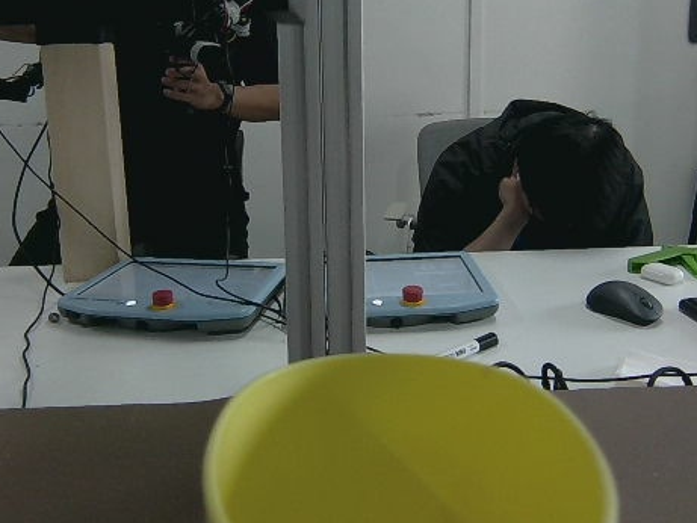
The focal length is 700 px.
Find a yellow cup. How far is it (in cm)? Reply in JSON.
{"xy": [340, 439], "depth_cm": 15.5}
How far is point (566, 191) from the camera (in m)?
1.259
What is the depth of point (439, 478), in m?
0.153
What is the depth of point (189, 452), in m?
0.515
